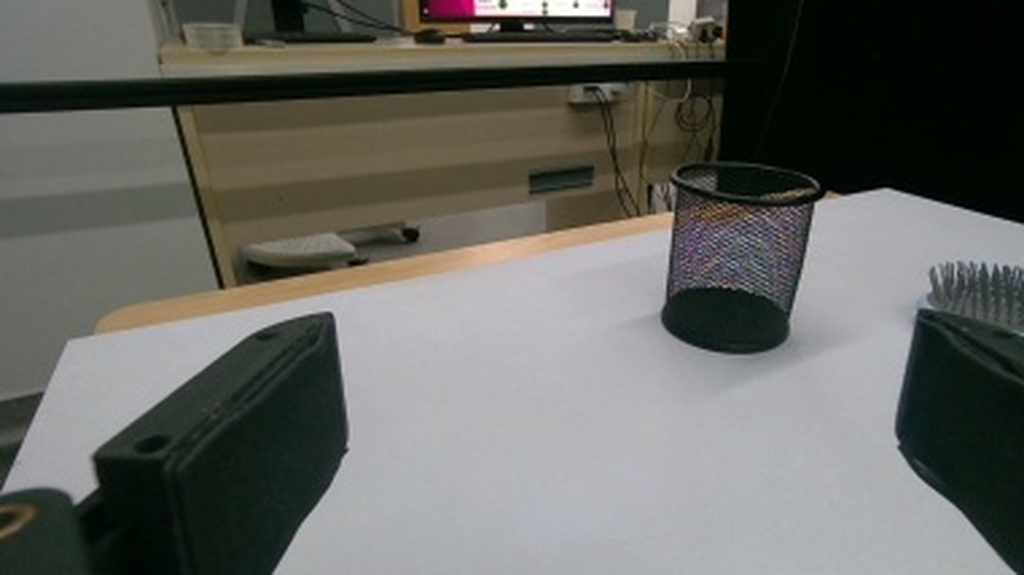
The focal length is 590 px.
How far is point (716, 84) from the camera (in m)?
1.784
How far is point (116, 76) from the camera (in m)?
1.094
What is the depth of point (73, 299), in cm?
119.9
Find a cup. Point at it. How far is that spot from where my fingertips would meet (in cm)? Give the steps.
Where the fingertips would meet: at (607, 336), depth ≈ 11.4 cm
Cup: at (743, 202), depth ≈ 31.4 cm
Forward = object depth - fingertip depth = 31.4 - 11.4 = 20.0 cm
Right of the fingertips ≈ 9.1 cm
Down from the fingertips ≈ -5.9 cm
Distance = √(forward² + right² + down²) = √(20.0² + 9.1² + (-5.9)²) = 22.8 cm
